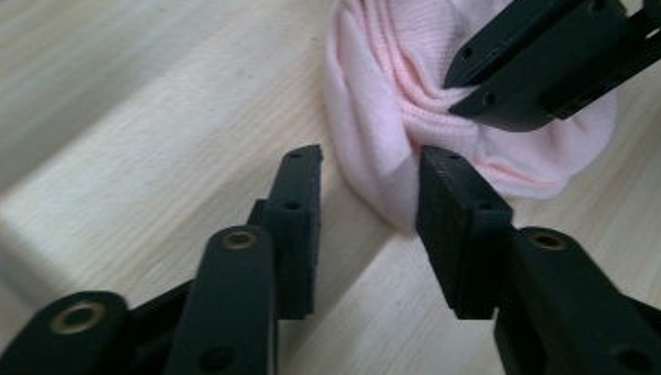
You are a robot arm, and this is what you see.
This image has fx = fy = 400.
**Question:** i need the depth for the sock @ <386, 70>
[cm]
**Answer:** 10.8 centimetres

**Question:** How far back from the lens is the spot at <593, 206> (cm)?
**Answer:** 14.3 centimetres

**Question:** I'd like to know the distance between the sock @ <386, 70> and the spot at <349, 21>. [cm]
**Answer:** 1.6 centimetres

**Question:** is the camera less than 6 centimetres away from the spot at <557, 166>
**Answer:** no

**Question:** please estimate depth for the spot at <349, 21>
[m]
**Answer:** 0.103 metres

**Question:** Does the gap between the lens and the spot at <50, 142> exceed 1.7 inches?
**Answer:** yes

